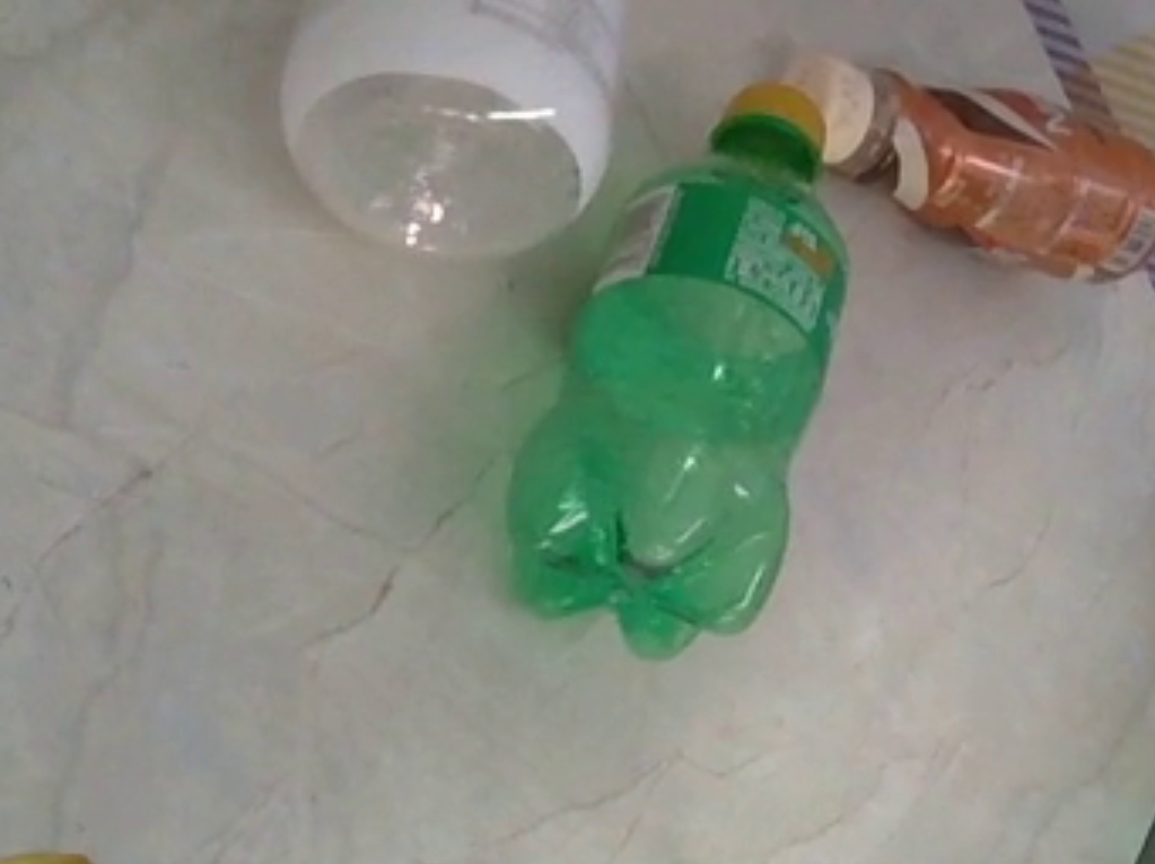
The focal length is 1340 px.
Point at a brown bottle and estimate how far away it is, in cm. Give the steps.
Pixel: (1044, 191)
Edges: (944, 229), (998, 94)
Apparent size = sqrt((998 - 944)**2 + (229 - 94)**2) = 145 px
Actual size ~ 4.8 cm
Depth = focal length * actual size / apparent size = 1340 * 4.8 / 145 = 44.4 cm
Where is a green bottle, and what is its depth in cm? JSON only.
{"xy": [645, 503], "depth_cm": 27.0}
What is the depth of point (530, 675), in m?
0.298
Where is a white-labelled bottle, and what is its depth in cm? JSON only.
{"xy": [448, 72], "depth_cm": 24.4}
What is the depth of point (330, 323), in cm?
28.4
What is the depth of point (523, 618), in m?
0.302
